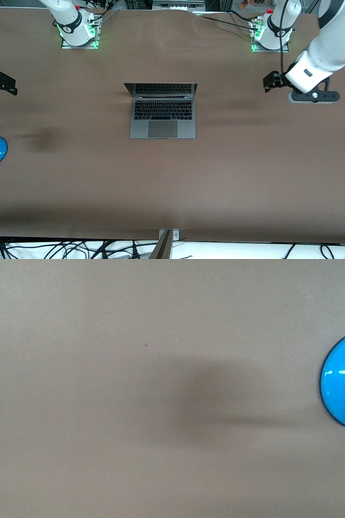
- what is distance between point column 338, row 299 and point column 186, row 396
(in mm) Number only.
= 237
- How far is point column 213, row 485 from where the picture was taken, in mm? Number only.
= 576
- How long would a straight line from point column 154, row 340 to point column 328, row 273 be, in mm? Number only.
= 244
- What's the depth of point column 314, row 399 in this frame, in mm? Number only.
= 580
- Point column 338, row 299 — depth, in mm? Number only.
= 572
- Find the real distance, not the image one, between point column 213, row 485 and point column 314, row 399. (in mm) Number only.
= 183
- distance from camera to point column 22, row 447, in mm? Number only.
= 544
